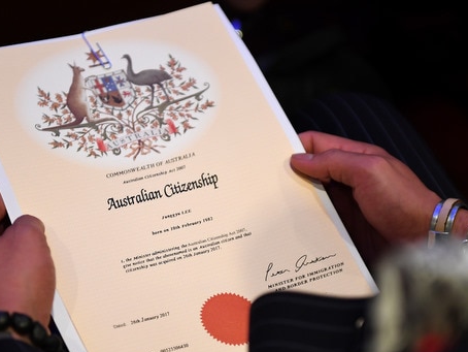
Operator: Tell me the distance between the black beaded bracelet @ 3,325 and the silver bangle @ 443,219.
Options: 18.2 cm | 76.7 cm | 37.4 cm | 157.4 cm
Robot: 37.4 cm
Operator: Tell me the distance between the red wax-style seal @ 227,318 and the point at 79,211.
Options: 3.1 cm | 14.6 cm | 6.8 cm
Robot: 14.6 cm
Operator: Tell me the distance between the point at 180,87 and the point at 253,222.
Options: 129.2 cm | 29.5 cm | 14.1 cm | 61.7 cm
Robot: 14.1 cm
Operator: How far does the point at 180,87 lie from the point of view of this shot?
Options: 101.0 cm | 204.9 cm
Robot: 101.0 cm
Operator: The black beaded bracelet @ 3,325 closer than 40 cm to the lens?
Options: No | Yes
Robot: No
